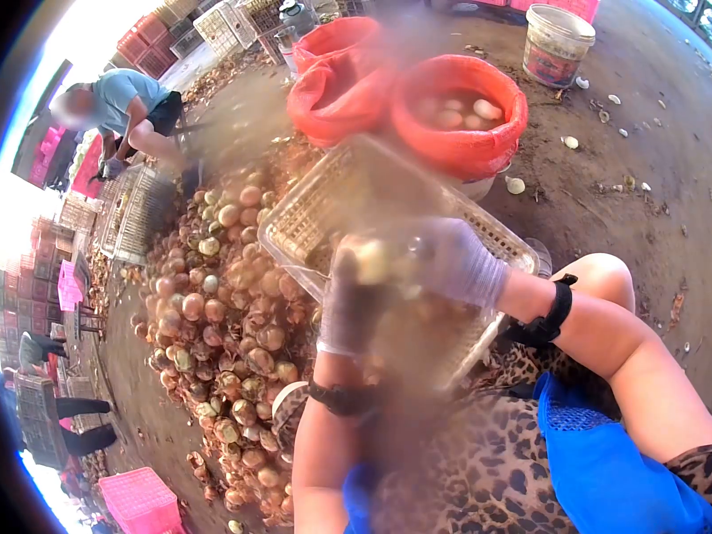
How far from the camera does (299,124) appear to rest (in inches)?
23.76

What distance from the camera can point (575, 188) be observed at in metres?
0.709

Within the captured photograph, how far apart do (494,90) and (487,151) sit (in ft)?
0.706

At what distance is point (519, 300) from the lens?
0.245 m

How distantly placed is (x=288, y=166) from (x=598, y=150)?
4.109 feet

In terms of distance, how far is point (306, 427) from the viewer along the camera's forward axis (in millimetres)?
301

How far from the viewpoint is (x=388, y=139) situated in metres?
0.585

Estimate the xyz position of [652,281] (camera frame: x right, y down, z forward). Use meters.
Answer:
(1.028, 0.040, 0.527)

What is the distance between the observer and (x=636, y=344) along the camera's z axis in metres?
0.168

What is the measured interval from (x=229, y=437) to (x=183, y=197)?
1.135 metres

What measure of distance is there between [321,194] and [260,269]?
1.193 feet

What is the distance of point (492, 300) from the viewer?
10.01 inches

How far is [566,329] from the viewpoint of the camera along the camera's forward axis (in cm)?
22.7

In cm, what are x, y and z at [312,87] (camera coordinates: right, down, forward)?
(-13.8, -48.7, 63.0)

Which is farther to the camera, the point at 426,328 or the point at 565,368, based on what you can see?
the point at 426,328

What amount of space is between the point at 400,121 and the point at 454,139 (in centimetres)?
12.0

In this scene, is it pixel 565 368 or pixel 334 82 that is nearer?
pixel 565 368

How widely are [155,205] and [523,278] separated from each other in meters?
1.643

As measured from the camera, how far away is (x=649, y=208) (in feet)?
1.934

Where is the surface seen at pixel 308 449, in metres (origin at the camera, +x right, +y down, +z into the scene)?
(-0.068, 0.224, 0.284)
